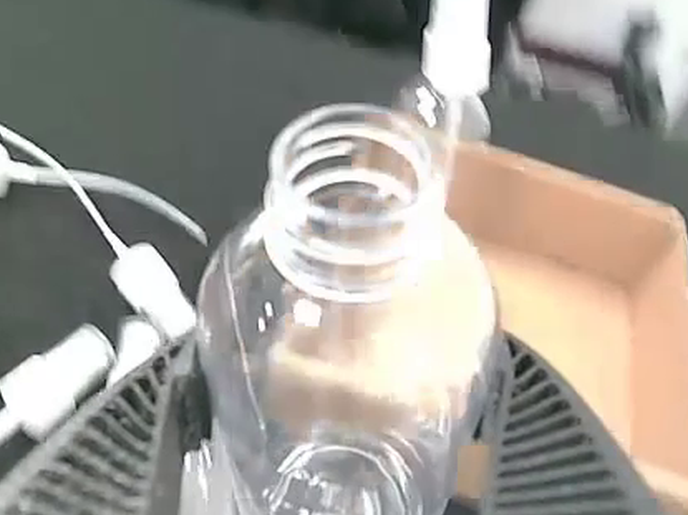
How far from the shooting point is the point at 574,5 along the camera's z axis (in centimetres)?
160.3

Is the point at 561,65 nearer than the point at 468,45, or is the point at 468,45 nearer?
the point at 468,45

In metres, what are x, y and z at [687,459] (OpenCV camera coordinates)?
(0.126, 0.074, 0.289)

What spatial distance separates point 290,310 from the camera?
107mm

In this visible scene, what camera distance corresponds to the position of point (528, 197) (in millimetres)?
389

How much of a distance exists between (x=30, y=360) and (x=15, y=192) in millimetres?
109

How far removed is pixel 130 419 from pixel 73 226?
0.278 m

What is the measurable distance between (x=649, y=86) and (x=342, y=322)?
154.2cm

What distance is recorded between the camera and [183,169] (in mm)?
399

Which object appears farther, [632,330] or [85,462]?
[632,330]

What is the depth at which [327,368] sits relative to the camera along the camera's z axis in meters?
0.107

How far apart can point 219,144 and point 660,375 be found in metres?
0.248

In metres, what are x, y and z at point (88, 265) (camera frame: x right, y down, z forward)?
(-0.120, 0.004, 0.348)

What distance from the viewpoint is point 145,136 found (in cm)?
41.2

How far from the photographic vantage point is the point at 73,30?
46.0 centimetres

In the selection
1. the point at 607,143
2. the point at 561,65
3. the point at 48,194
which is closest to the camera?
the point at 48,194

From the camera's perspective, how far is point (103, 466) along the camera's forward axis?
0.098 metres
